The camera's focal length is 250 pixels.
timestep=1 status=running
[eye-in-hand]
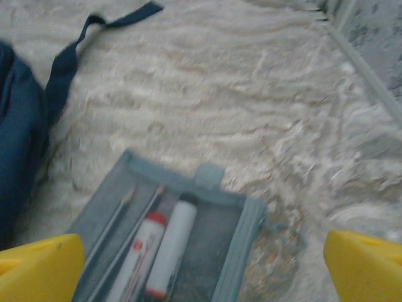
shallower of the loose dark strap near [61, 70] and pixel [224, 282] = pixel [224, 282]
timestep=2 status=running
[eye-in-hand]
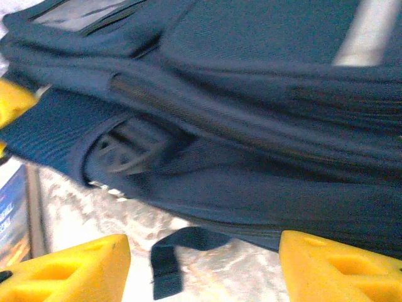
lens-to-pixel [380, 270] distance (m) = 0.06
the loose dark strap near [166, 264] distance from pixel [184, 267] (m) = 0.02
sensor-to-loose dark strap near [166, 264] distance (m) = 0.21
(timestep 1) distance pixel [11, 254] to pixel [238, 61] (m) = 0.27
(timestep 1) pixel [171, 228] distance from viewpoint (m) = 0.17
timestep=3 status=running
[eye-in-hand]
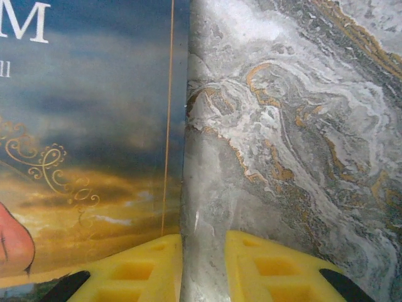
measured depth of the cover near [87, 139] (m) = 0.09
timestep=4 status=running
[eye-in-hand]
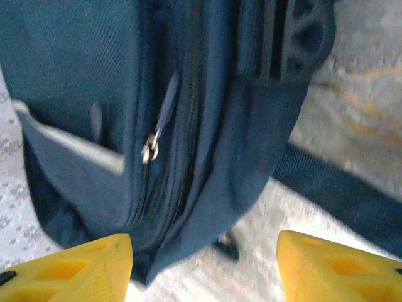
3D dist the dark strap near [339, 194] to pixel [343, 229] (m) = 0.02
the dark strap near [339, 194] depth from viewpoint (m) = 0.11
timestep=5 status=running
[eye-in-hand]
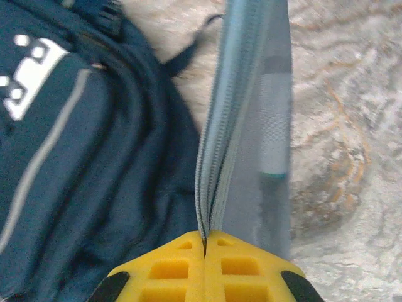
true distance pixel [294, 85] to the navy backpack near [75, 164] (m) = 0.20
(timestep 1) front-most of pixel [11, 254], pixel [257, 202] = pixel [11, 254]
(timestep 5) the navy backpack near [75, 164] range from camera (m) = 0.20
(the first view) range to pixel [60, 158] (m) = 0.20
